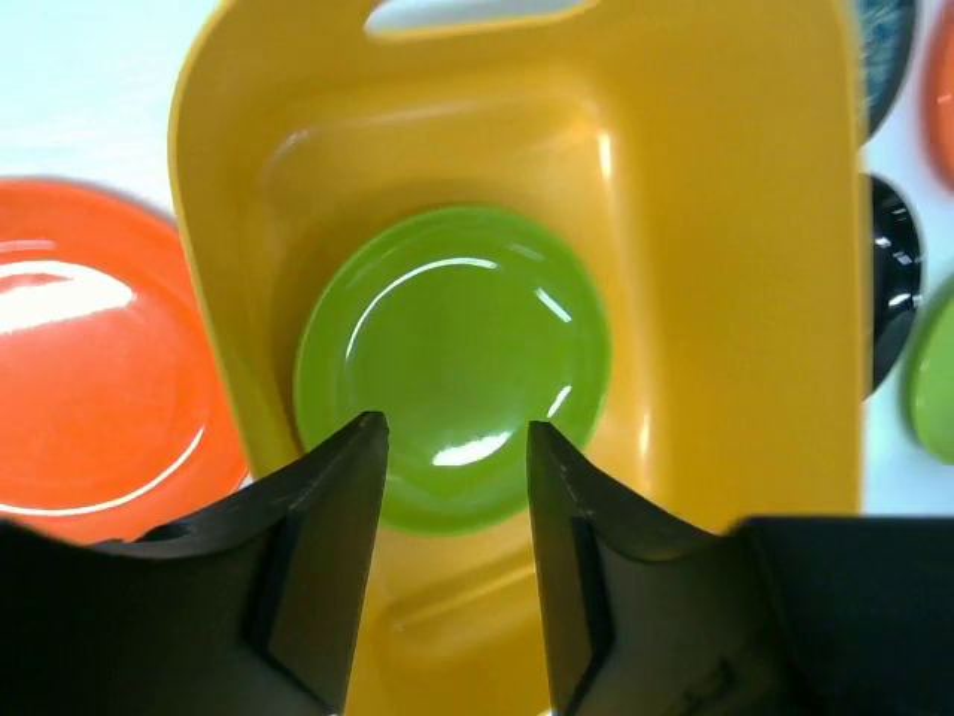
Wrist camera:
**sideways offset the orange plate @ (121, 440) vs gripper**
Left 13.8 cm

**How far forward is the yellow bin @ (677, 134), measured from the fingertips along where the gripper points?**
16.0 cm

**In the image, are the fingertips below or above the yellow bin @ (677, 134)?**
Below

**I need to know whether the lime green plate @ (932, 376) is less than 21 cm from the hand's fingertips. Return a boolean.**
False

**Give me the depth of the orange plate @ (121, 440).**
23.4 cm

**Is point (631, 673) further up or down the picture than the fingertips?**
Down

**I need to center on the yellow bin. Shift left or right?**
Right

